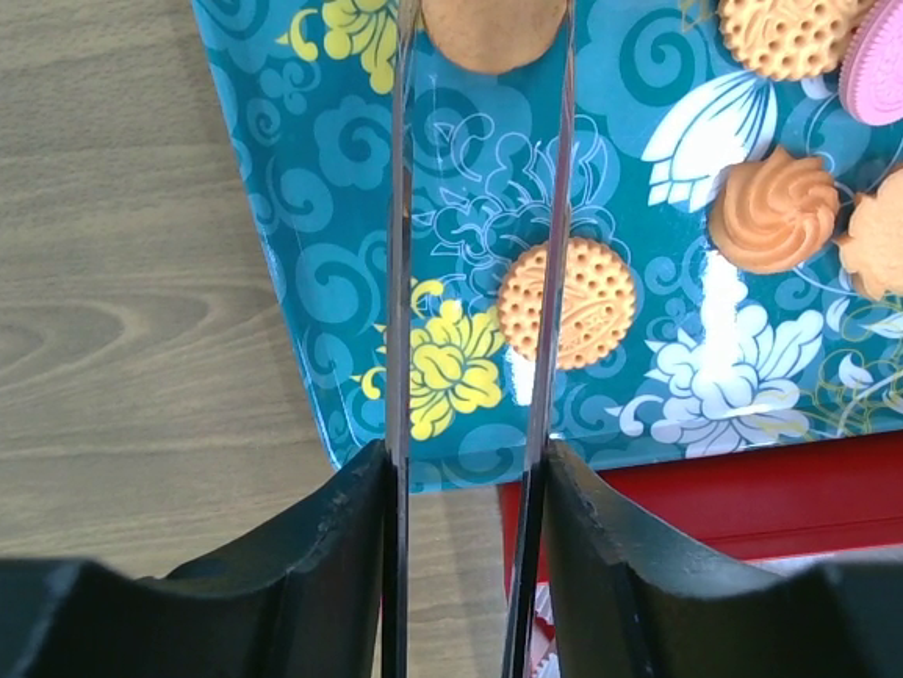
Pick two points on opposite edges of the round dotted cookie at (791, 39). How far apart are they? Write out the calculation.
Physical size ≈ 3.5 cm
Opposite edges: (725, 39), (850, 39)
Size in the image = 850 - 725 = 125 px
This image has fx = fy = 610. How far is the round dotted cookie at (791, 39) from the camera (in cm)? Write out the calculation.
Distance = focal length × physical size / size in the image = 610 × 3.5 / 125 = 17.1 cm
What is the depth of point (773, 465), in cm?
22.6
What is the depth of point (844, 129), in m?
0.198
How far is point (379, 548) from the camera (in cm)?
12.4
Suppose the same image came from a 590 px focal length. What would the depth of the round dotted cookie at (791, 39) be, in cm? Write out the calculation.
Distance = focal length × physical size / size in the image = 590 × 3.5 / 125 = 16.5 cm
